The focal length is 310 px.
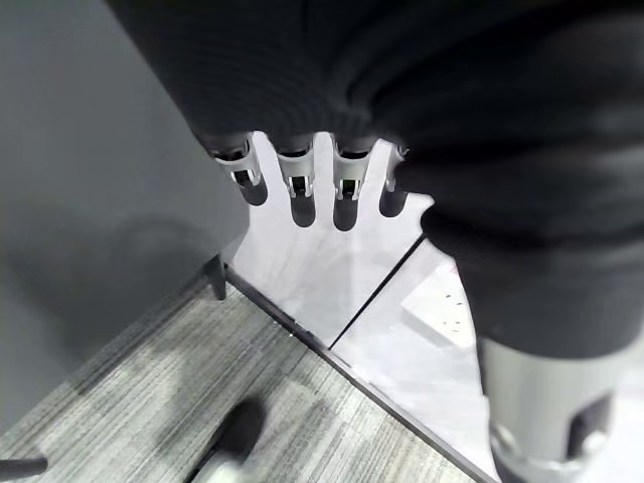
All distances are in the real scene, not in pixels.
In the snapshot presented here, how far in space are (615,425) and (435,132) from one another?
0.435 m

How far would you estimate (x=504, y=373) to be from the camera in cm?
8.4

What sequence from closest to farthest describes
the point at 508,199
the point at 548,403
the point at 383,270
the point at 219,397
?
1. the point at 508,199
2. the point at 548,403
3. the point at 383,270
4. the point at 219,397

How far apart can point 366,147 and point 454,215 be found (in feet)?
0.204

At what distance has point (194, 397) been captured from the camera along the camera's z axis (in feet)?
1.861

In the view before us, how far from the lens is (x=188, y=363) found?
59.2 centimetres

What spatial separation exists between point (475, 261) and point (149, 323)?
0.667m

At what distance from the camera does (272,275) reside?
606 mm

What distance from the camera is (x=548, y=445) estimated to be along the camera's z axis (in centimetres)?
8.8

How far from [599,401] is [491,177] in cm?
6.6

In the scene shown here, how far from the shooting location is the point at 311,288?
54.8cm

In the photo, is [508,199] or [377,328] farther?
[377,328]

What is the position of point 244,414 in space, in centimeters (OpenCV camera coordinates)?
(-15.2, 27.8, 57.0)

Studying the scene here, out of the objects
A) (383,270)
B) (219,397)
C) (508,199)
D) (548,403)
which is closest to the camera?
(508,199)

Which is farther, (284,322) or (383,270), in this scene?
(284,322)

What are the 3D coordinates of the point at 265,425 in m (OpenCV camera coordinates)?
(-0.114, 0.298, 0.570)

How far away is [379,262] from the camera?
0.393 m

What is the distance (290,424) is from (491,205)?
0.617 metres

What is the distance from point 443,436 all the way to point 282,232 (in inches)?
20.02

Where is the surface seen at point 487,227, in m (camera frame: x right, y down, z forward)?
(0.032, -0.007, 0.064)

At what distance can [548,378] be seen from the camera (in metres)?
0.075

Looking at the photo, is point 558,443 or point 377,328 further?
point 377,328

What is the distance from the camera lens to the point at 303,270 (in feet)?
1.726
